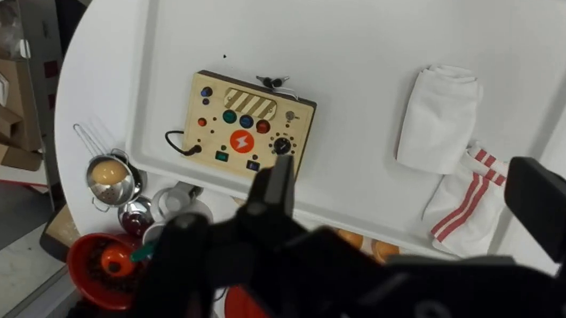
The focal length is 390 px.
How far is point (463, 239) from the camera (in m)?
0.63
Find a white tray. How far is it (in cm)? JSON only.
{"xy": [337, 10], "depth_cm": 57.9}
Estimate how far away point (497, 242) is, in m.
0.65
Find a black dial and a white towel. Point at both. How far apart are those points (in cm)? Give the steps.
Black dial: pixel (283, 145), depth ≈ 61.5 cm
White towel: pixel (439, 122), depth ≈ 56.9 cm
Difference in the image plane ≈ 23.5 cm
Depth difference = 61.5 - 56.9 = 4.6 cm
Straight-line distance = √(difference in the image plane² + depth difference²) = √(23.5² + 4.6²) = 23.9 cm
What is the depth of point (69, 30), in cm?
96.2
